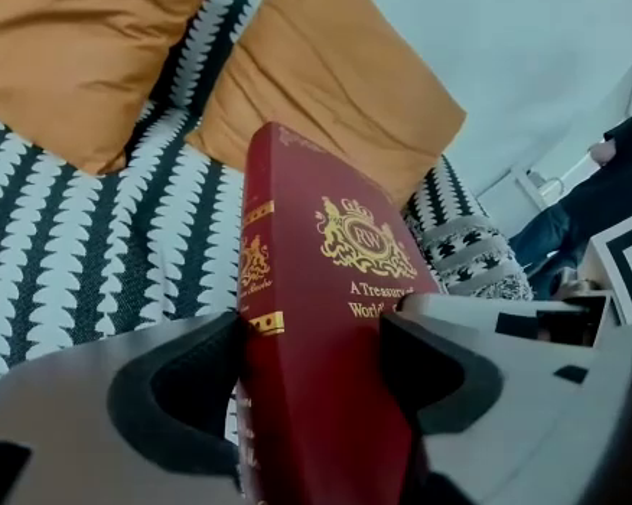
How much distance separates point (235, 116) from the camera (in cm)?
25.8

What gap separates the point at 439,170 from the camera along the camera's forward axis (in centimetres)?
51.0

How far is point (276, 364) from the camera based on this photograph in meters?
0.073

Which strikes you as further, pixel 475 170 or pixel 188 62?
pixel 475 170

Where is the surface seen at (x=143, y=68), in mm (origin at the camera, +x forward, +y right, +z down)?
(144, -191, -190)

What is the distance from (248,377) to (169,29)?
1.047ft

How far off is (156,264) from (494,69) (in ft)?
3.056

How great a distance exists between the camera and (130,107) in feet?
0.541

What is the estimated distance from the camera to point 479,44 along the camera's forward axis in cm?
34.3

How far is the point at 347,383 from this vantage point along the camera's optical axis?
83 millimetres

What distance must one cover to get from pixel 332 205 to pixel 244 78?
0.861 ft

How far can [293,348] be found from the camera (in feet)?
0.252

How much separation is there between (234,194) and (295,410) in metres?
0.278

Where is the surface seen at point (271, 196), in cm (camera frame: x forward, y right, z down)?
(9.4, -2.0, -2.4)

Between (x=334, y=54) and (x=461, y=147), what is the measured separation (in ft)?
2.516

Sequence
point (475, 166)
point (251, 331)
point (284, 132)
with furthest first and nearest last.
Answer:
point (475, 166) → point (284, 132) → point (251, 331)

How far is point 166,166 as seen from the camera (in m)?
0.234

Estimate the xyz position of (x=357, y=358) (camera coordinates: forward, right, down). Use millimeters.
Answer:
(91, 17, 45)

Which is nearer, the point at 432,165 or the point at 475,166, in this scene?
the point at 432,165

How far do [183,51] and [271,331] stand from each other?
44.1 centimetres

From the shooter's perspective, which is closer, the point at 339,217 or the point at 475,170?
the point at 339,217

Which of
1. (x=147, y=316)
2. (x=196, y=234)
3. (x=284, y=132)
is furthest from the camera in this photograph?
(x=196, y=234)

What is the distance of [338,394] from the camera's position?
0.079m
